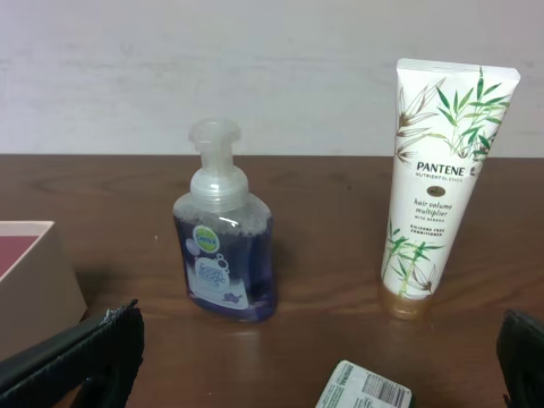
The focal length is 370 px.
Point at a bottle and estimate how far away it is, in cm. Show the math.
Position in the image: (222, 217)
Edge pixels: (175, 222), (272, 218)
Size in pixels = √((272 - 175)² + (222 - 218)²) = 97 px
Physical size ≈ 7.2 cm
Distance = focal length · physical size / size in pixels = 370 · 7.2 / 97 = 27.5 cm
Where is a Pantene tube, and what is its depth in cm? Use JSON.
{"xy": [453, 95], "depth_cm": 22.7}
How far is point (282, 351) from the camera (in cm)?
28.7
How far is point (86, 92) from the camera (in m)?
0.536
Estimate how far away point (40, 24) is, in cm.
48.7
